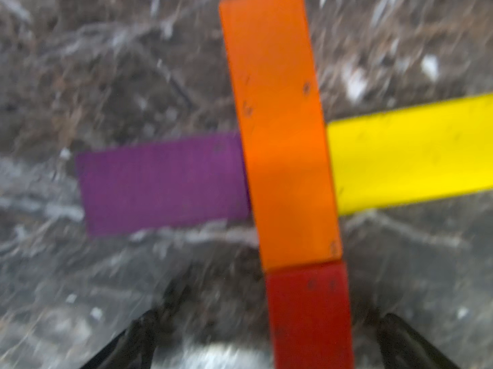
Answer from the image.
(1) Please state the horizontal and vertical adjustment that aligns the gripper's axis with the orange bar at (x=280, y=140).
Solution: The in-plane displacement from the gripper axis to the orange bar at (x=280, y=140) amounts to 6 mm to the right and 69 mm up.
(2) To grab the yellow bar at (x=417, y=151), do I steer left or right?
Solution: Right for the yellow bar at (x=417, y=151).
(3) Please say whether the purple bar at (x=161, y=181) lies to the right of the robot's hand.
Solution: no
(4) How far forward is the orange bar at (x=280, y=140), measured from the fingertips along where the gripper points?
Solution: 16 mm along the approach axis.
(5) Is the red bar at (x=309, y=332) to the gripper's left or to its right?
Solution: Right for the red bar at (x=309, y=332).
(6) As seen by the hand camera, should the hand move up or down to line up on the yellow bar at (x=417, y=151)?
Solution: Looks like up.
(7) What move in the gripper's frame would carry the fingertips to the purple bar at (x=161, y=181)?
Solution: It's 35 mm to the left, 56 mm up and 11 mm forward.
